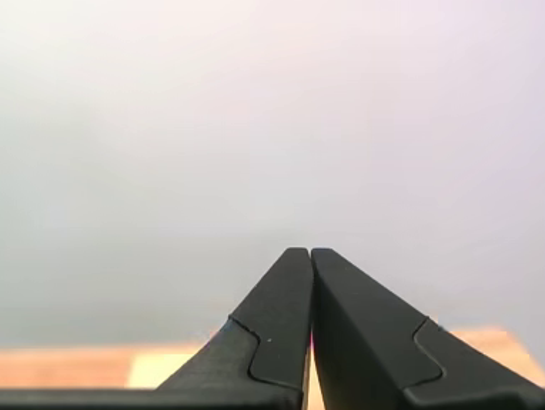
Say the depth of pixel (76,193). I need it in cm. 101.1 cm
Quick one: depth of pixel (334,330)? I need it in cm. 8.7 cm
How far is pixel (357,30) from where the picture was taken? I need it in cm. 94.4 cm
